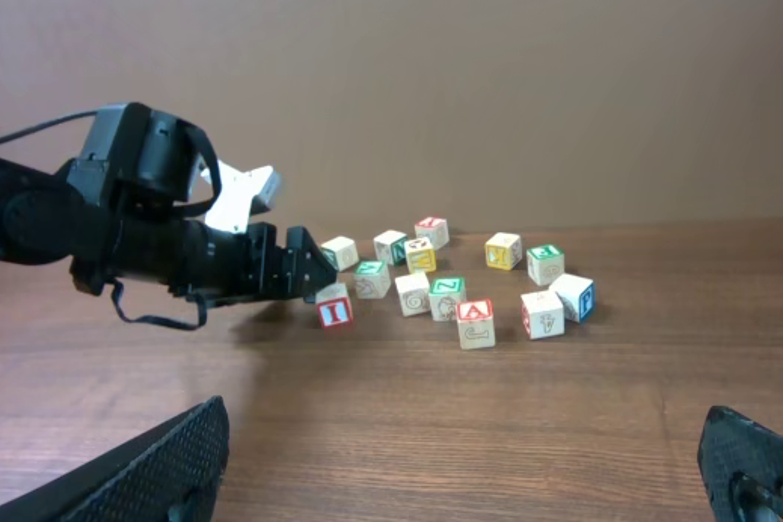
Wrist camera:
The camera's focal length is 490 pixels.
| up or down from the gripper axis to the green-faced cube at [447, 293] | Down |
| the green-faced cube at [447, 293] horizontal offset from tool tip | 0.02 metres to the left |
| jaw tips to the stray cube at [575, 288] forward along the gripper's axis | 0.31 metres |
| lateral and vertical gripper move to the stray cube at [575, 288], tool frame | 0.10 metres to the right, 0.14 metres down |
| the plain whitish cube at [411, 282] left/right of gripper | Left |
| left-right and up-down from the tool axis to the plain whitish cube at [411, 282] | 0.05 metres to the left, 0.16 metres down |
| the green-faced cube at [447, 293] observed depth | 0.46 metres |
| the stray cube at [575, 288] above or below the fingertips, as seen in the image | Above |
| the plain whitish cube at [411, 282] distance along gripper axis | 0.35 metres |
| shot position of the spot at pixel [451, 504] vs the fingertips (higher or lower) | Lower |
